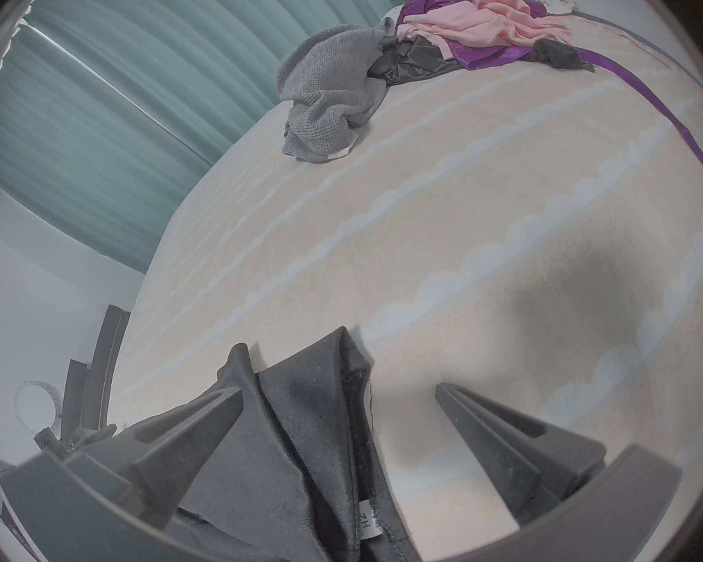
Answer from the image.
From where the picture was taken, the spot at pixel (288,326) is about 14.7 cm away.
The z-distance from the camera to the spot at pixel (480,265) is 10.1 cm.
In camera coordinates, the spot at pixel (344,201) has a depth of 17.6 cm.
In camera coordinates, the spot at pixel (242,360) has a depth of 13.0 cm.
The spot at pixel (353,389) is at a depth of 9.9 cm.
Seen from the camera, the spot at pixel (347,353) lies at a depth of 10.7 cm.
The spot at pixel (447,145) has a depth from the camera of 14.7 cm.
